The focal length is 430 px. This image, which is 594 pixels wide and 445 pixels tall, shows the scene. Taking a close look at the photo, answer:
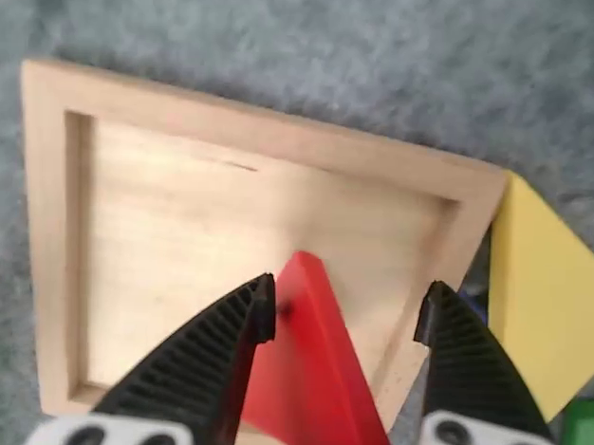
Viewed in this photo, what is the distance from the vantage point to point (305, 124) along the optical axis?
114 millimetres

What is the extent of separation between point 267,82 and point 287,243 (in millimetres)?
49

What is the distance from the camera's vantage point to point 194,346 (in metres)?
0.096

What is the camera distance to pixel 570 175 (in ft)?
0.422

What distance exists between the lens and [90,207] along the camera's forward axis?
5.16 inches

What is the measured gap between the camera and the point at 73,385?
16.2 cm

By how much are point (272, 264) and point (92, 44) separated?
0.081 meters

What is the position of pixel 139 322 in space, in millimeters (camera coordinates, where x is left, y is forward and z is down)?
(55, 152, 35)

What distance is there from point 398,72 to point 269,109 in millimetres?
37

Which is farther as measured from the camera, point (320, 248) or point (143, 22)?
point (320, 248)

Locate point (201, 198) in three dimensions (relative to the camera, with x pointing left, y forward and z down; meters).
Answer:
(0.029, 0.130, -0.007)

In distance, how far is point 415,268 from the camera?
0.459ft

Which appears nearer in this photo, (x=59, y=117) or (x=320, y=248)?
(x=59, y=117)

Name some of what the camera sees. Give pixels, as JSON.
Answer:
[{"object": "red triangle", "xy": [309, 374]}]

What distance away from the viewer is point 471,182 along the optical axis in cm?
11.9

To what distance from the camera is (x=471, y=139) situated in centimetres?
12.5

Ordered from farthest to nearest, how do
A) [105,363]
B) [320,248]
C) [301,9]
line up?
[105,363], [320,248], [301,9]

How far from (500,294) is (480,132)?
0.162 ft
